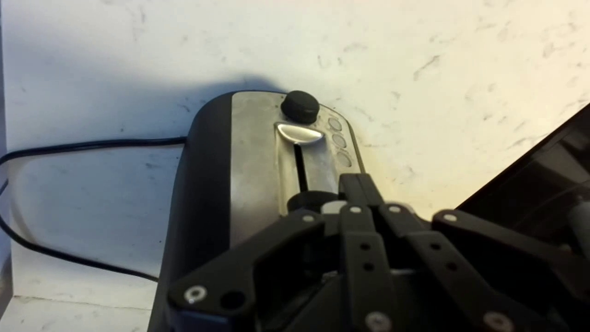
Which is nearer to the camera, would you say: the round buttons seen at 339,140 or the spot at 383,157?
the round buttons seen at 339,140

Which is nearer to the camera, would you say: the spot at 109,204 or the toaster lever seen at 300,133?
the toaster lever seen at 300,133

Which is nearer to the camera, would you say: the spot at 551,46 or the spot at 13,20?
the spot at 13,20

Which is nearer to the camera, would you say: the spot at 304,259 or the spot at 84,152?
the spot at 304,259

Checking: how far is the spot at 83,206 from my camera right now?
around 0.376 m

